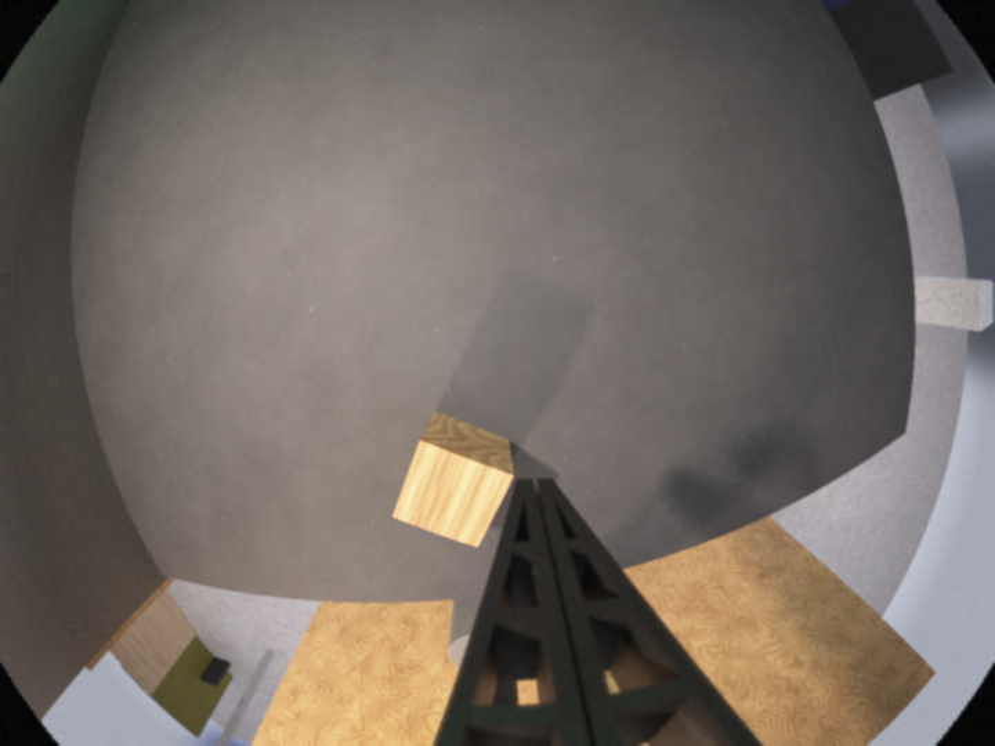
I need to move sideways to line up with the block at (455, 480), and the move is three centimetres left.
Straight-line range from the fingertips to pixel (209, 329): thirty-one centimetres.
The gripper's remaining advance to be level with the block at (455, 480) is ten centimetres.
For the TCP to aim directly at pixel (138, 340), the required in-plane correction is thirty-eight centimetres left and three centimetres up.
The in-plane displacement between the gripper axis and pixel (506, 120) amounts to zero centimetres left and nineteen centimetres up.
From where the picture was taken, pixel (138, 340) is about twenty-four centimetres away.
